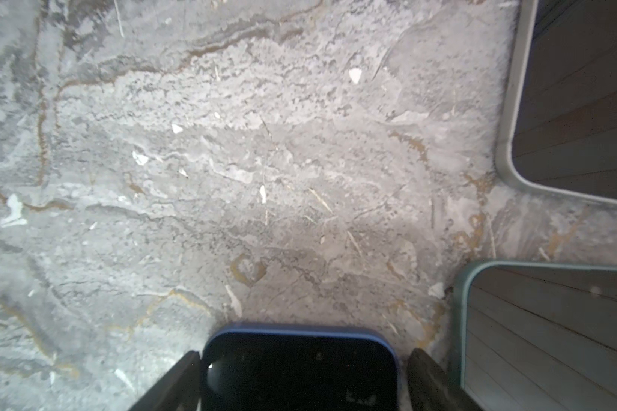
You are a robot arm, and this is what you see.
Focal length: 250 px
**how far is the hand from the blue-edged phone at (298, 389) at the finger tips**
about 0.8 centimetres

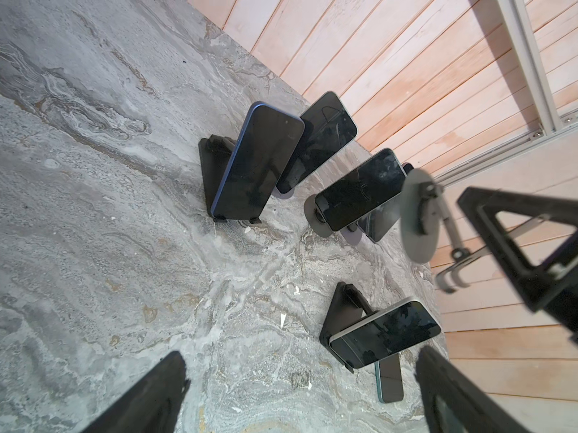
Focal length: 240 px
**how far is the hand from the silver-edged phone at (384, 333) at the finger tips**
about 28.7 centimetres

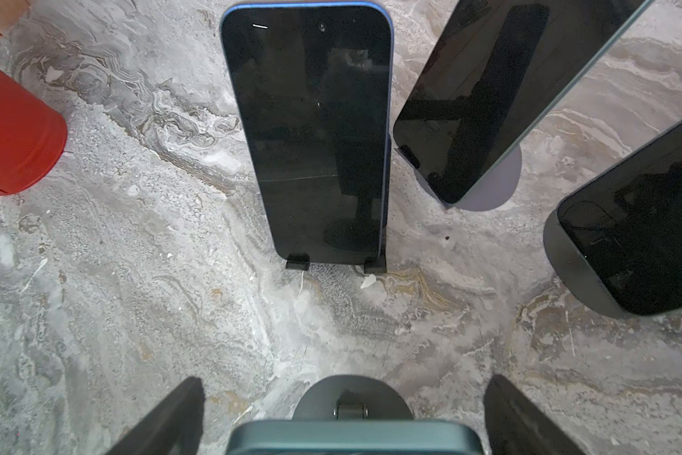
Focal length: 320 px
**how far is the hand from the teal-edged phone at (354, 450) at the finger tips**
about 1.6 centimetres

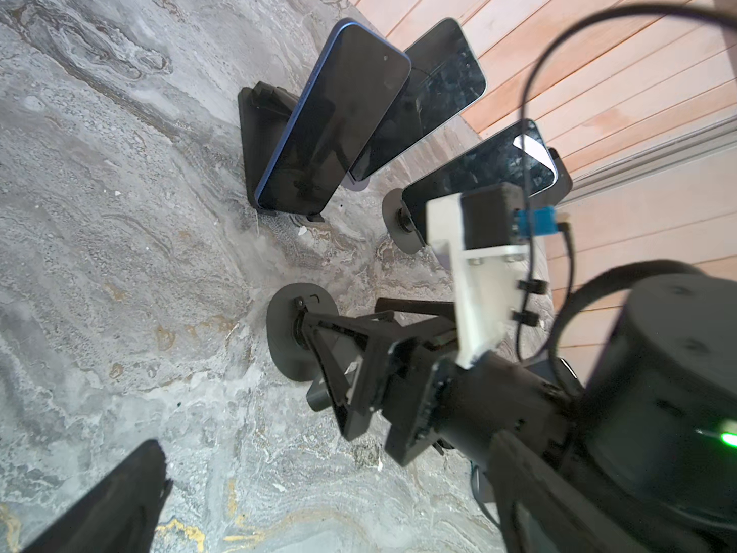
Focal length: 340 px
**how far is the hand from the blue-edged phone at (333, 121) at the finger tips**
about 21.9 centimetres

